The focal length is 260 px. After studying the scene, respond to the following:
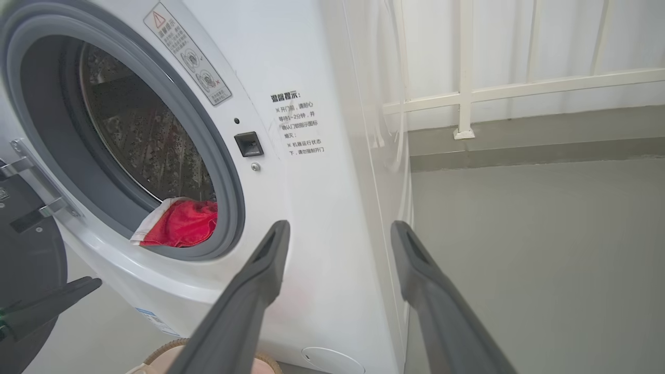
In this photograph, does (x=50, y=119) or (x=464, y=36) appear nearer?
(x=50, y=119)

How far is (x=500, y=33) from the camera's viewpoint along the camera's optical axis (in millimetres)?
763

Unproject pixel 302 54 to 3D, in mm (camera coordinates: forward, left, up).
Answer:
(157, 19, 84)

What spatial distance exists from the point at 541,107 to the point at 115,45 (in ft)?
3.910

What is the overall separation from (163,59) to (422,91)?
878 mm

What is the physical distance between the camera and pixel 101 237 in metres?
0.435

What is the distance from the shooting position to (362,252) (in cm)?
23.5

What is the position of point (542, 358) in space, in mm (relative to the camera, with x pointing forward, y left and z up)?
(409, -353, -284)

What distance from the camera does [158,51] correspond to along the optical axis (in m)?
0.203

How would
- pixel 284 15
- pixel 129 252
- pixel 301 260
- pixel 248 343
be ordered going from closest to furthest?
pixel 248 343 → pixel 284 15 → pixel 301 260 → pixel 129 252

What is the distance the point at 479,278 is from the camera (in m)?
0.570

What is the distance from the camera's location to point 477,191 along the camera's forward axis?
82.4 cm

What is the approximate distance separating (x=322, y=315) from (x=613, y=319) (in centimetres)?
53.5

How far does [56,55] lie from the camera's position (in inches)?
11.34

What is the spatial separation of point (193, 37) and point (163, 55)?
3.8 centimetres

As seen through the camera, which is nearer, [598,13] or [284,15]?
[284,15]

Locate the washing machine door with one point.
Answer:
(28, 254)

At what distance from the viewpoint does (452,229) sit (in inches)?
28.27
